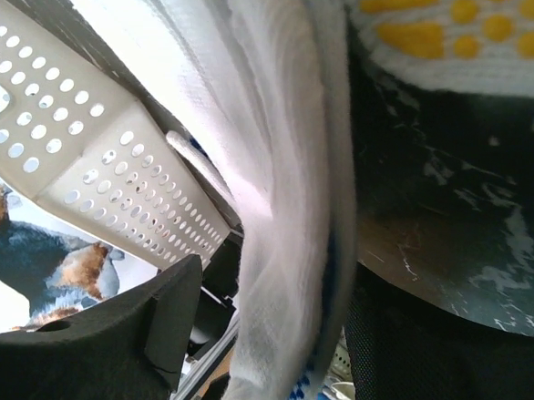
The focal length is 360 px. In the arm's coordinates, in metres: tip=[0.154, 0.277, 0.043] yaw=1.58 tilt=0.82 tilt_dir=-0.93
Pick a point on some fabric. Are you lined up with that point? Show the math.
Fabric: at (471, 42)
Going straight down, the gripper lands at: (315, 208)
Offset right in the picture ~ 0.011 m
Offset up in the picture ~ 0.109 m
Picture right, in the arm's axes = (cos(yaw), sin(yaw)) = (cos(1.58), sin(1.58)) = (-0.009, 1.000)
Picture up, in the arm's axes = (-sin(yaw), cos(yaw)) = (-1.000, -0.009)
Move = offset right * picture right + offset up * picture up = 0.011 * (-0.009, 1.000) + 0.109 * (-1.000, -0.009) = (-0.109, 0.010) m
Target = tip + move = (0.154, 0.277) + (-0.109, 0.010) = (0.045, 0.287) m
Length of the move = sqrt((-0.109)**2 + 0.010**2) = 0.109 m
Lined up (within 0.02 m)? 0.109 >= 0.02, so no
